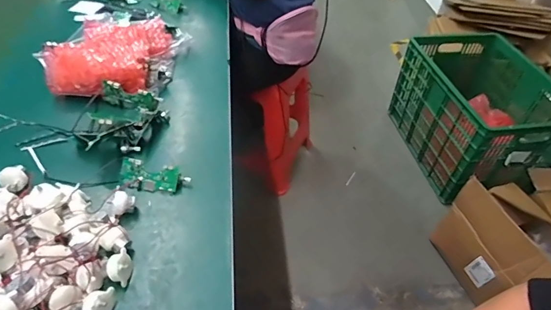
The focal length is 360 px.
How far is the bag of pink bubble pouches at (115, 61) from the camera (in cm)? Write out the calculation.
Endpoints: (36, 55), (174, 47)
Real span: about 26.8 cm
Span in pixels = sqrt((174 - 36)^2 + (55 - 47)^2) = 138 px
Depth = focal length * real span / span in pixels = 360 * 26.8 / 138 = 69.9 cm
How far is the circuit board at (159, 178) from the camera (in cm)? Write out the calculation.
Endpoints: (120, 167), (190, 181)
Real span: about 10.6 cm
Span in pixels = sqrt((190 - 120)^2 + (181 - 167)^2) = 71 px
Depth = focal length * real span / span in pixels = 360 * 10.6 / 71 = 53.7 cm
